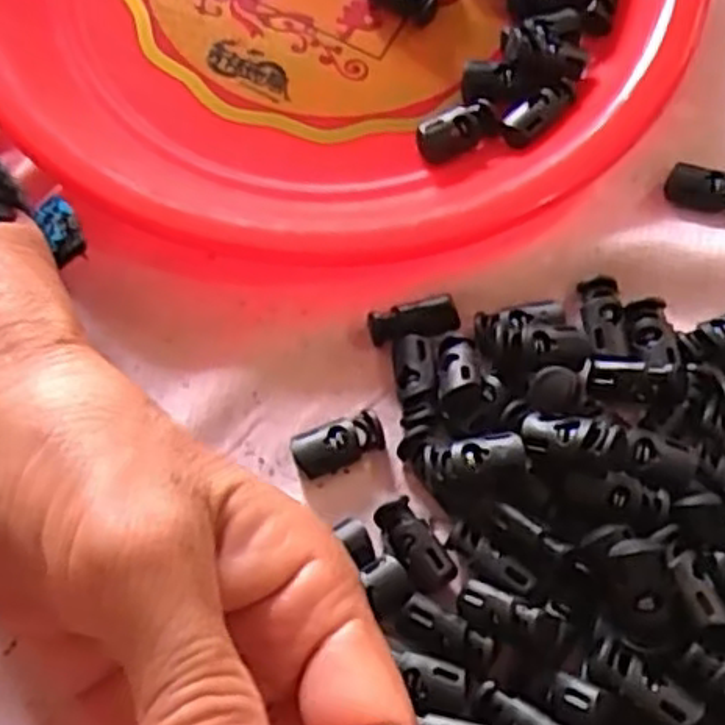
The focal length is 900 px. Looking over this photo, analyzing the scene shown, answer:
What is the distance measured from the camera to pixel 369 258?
274mm

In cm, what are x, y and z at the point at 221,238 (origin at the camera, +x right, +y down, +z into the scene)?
(-4.3, -3.8, 27.3)

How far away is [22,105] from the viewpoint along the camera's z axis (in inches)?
11.52

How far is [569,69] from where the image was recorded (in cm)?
30.3

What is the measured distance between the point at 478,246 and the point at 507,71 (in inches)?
2.74

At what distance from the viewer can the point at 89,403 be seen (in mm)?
201

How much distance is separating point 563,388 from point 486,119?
10.6 centimetres

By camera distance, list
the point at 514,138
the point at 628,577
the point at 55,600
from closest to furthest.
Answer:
1. the point at 55,600
2. the point at 628,577
3. the point at 514,138

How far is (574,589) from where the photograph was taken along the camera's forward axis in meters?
0.241

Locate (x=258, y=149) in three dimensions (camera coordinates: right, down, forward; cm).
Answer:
(-3.6, -7.3, 30.9)

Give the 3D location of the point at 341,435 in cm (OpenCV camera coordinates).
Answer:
(-0.6, 2.1, 26.5)

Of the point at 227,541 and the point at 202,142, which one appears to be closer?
the point at 227,541

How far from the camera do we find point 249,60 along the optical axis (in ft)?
1.039

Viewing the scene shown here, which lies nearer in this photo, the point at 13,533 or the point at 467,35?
the point at 13,533

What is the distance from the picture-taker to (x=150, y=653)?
17.6 cm

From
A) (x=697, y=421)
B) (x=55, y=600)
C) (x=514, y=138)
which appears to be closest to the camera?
(x=55, y=600)

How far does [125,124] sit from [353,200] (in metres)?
0.084

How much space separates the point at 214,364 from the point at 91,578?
10.9cm

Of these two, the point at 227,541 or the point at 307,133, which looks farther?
the point at 307,133

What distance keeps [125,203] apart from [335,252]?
0.217 ft

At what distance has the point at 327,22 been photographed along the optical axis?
1.053 feet

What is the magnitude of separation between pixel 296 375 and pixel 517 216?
85mm

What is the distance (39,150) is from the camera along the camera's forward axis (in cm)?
28.2
